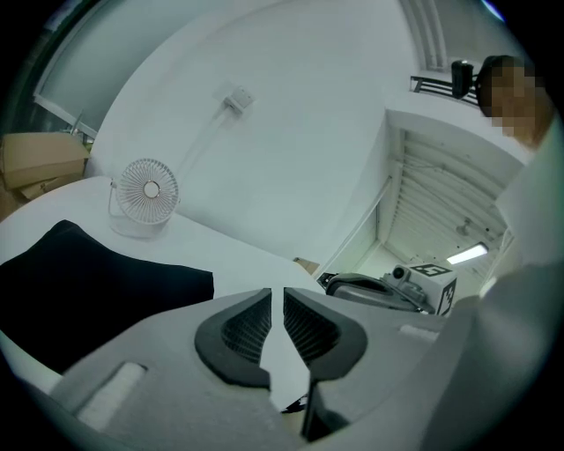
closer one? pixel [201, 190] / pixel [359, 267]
Pixel [201, 190].

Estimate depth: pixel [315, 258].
1.44 meters.

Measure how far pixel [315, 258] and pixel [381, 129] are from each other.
1.53 meters.

